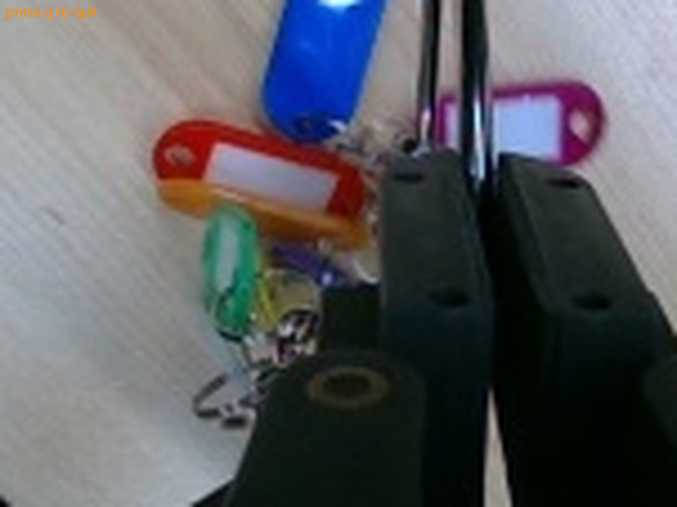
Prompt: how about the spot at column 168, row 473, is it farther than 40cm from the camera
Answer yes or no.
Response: no

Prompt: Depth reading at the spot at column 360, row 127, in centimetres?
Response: 22.4cm

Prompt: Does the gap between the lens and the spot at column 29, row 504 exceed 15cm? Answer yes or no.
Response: yes

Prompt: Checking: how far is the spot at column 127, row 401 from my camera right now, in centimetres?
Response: 23.2cm

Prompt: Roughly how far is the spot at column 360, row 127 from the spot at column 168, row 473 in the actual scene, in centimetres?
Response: 9.3cm

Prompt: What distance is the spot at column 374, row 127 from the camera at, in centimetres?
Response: 22.5cm

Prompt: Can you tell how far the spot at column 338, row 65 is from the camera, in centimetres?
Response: 21.3cm

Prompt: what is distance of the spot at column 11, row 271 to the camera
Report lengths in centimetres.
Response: 22.3cm

